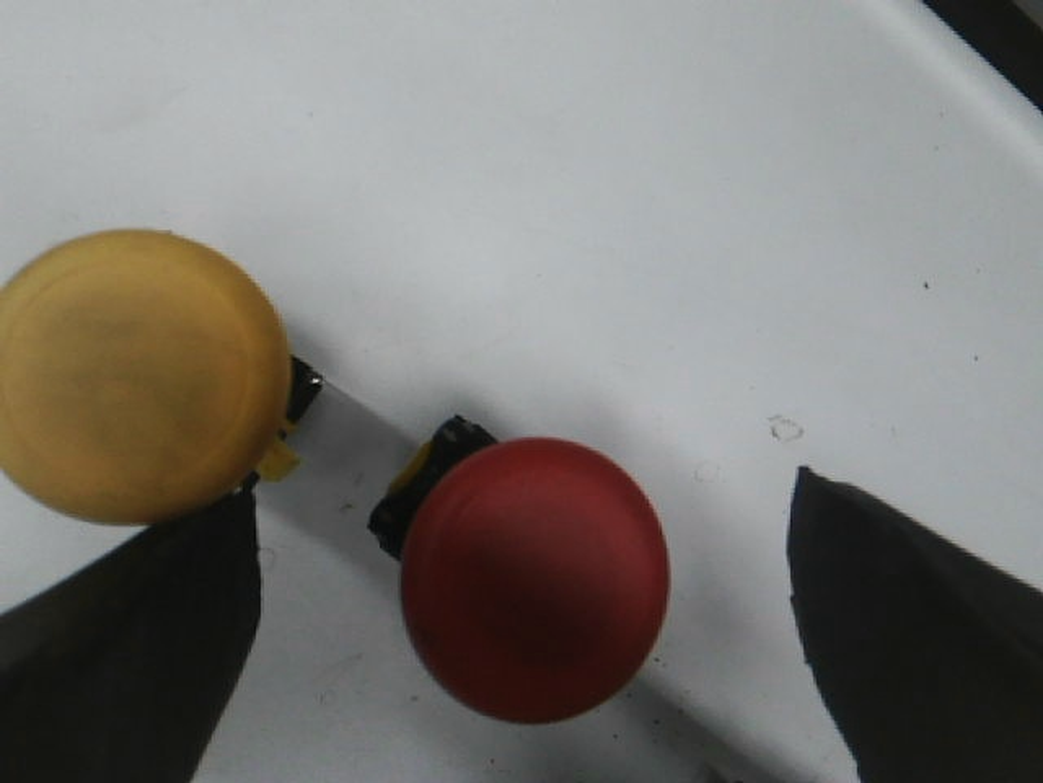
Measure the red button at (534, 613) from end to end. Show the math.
Physical size ≈ 3.8 cm
Endpoints: (534, 439), (534, 721)
Apparent size = 721 - 439 = 282 px
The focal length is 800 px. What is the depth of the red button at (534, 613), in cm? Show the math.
Distance from the camera = focal length · physical size / apparent size = 800 · 3.8 / 282 = 10.8 cm
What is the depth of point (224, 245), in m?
0.179
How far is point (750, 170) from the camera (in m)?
0.208
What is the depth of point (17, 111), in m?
0.173
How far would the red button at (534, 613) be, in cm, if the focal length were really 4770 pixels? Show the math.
Distance from the camera = focal length · physical size / apparent size = 4770 · 3.8 / 282 = 64.3 cm
